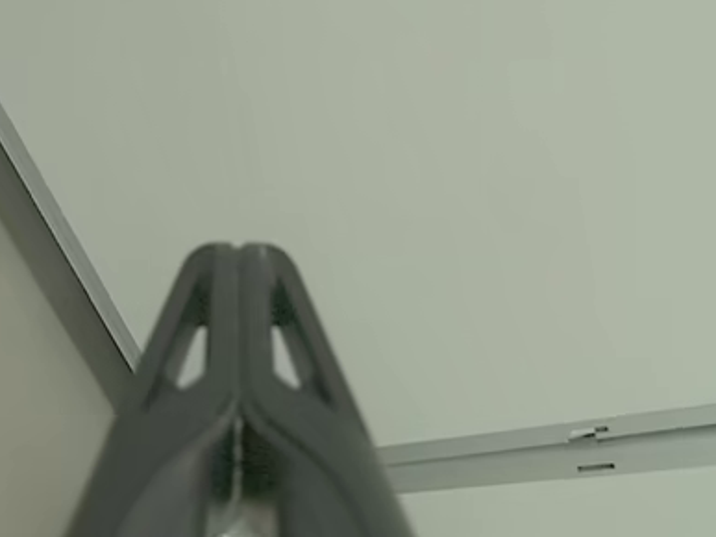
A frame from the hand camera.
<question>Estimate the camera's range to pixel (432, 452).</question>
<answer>94.5 cm</answer>
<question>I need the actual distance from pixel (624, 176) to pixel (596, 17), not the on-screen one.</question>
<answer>13.8 cm</answer>
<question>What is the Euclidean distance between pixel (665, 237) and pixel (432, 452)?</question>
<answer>32.0 cm</answer>
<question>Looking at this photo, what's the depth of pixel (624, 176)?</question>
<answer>74.5 cm</answer>
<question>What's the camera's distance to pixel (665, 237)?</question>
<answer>77.8 cm</answer>
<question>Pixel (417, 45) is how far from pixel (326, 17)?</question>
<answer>7.1 cm</answer>
